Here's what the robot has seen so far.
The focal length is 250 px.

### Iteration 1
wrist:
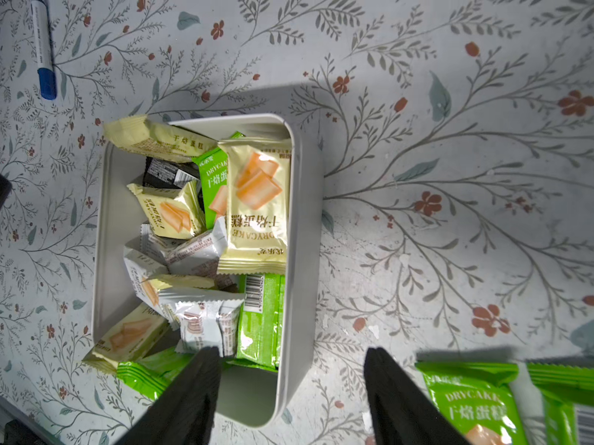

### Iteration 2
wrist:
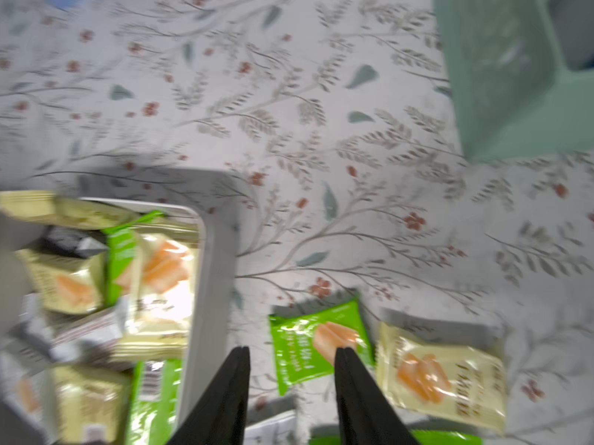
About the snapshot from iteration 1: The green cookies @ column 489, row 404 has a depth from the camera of 0.147 m.
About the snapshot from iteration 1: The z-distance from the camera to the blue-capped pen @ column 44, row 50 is 0.353 m.
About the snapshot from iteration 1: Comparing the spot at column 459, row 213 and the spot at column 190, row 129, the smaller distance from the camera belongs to the spot at column 459, row 213.
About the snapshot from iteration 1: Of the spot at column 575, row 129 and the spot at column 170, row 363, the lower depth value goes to the spot at column 575, row 129.
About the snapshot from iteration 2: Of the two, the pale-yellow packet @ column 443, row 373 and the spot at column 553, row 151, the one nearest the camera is the pale-yellow packet @ column 443, row 373.
